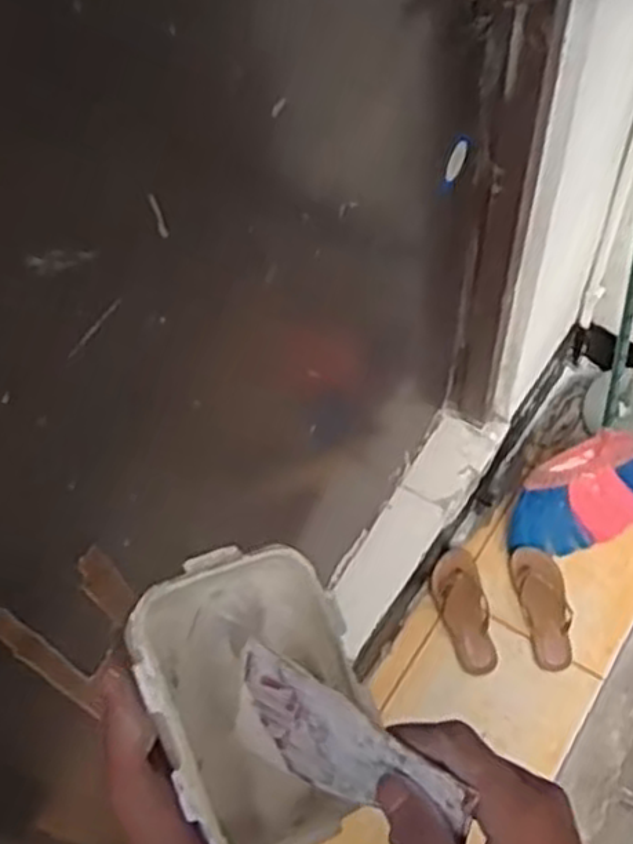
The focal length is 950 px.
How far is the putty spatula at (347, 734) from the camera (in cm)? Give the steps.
Opposite edges: (243, 674), (470, 828)
Physical size ≈ 12.3 cm
Size in pixels = sqrt((470 - 243)^2 + (828 - 674)^2) = 274 px
Depth = focal length * physical size / size in pixels = 950 * 12.3 / 274 = 42.6 cm
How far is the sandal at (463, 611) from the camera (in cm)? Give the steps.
Opposite edges: (446, 550), (484, 675)
Physical size ≈ 22.7 cm
Size in pixels = sqrt((484 - 446)^2 + (675 - 550)^2) = 131 px
Depth = focal length * physical size / size in pixels = 950 * 22.7 / 131 = 164.6 cm
